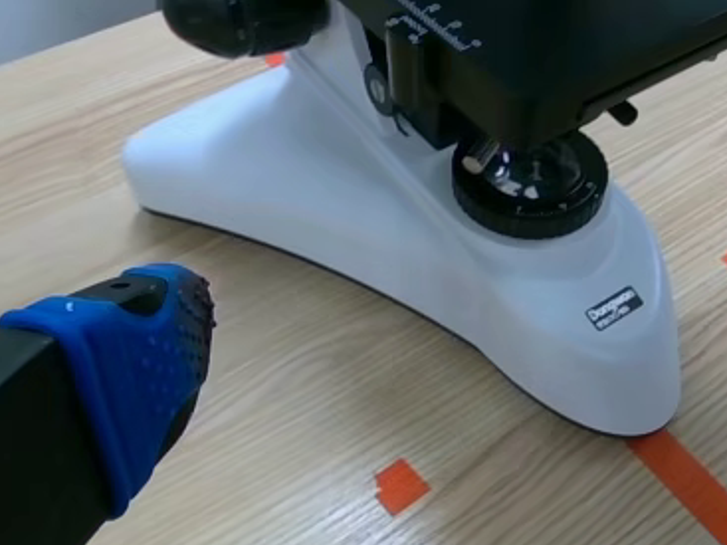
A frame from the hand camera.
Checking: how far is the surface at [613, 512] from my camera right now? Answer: Depth: 0.31 metres.
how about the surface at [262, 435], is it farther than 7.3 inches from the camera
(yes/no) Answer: Yes
